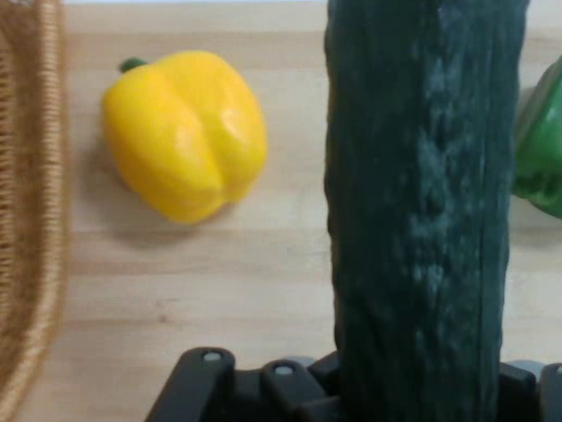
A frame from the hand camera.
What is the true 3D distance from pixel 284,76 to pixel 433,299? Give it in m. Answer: 0.287m
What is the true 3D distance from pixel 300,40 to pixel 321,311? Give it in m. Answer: 0.157m
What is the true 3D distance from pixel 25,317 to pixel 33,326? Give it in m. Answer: 0.051m
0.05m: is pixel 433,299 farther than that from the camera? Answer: Yes
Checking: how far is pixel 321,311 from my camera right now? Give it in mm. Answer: 346mm
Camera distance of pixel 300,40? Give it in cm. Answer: 38.5cm
